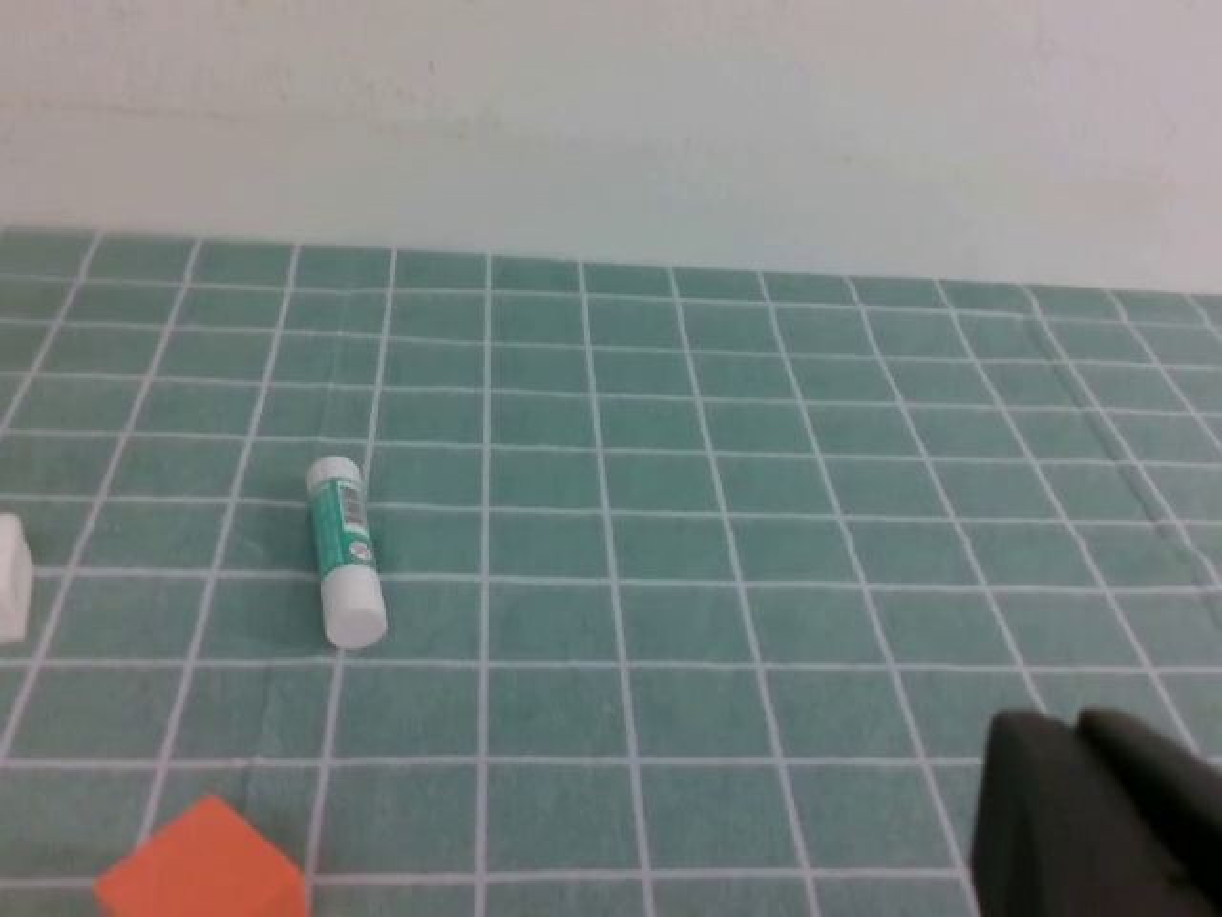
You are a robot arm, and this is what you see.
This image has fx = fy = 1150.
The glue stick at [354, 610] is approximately 1.9 cm in width.
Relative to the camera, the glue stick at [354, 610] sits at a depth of 39.3 cm.
